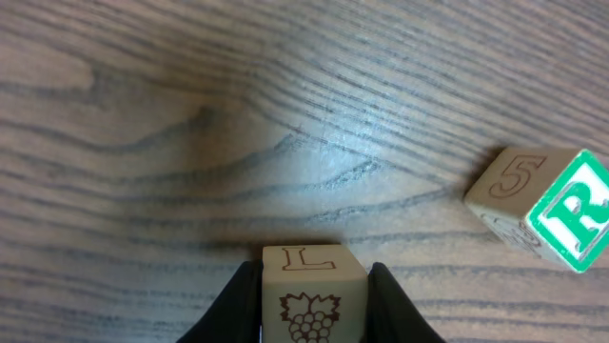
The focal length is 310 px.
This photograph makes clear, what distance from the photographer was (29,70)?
0.318 feet

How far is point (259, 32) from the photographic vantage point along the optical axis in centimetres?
10.6

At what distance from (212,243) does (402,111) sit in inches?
3.35

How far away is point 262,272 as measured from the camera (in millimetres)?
87

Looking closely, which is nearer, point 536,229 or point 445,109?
point 536,229

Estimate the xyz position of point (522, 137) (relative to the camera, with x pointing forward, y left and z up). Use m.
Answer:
(0.125, -0.089, 0.014)

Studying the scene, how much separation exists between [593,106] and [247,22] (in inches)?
5.69

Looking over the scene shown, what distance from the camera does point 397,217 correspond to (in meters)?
0.12

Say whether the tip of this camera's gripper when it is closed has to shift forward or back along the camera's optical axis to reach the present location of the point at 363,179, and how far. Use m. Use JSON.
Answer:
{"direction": "forward", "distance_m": 0.021}

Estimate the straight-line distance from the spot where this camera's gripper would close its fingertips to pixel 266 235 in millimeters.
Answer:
25

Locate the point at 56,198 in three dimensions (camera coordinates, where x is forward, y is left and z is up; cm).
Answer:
(10.2, 8.3, -0.9)

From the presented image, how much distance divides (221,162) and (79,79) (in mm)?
52

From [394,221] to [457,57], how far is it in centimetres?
6.7

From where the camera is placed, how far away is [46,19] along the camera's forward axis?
0.10 meters

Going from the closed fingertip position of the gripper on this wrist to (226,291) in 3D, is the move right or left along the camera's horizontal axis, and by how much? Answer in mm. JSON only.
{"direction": "left", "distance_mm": 18}

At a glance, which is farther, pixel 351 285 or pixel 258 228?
pixel 258 228

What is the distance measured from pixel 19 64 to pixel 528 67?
0.18 m

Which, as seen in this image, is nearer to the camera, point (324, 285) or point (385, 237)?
point (324, 285)

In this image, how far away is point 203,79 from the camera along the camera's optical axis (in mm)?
105

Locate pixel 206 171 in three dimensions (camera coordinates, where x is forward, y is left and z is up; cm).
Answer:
(10.8, 3.4, 0.1)

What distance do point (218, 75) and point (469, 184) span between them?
0.343 ft

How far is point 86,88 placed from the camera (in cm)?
10.0

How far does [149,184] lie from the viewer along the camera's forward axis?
106mm

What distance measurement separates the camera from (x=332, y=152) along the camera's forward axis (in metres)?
0.11

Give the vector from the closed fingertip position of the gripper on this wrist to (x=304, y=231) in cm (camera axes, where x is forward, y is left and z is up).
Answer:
(2.0, -0.1, 1.2)
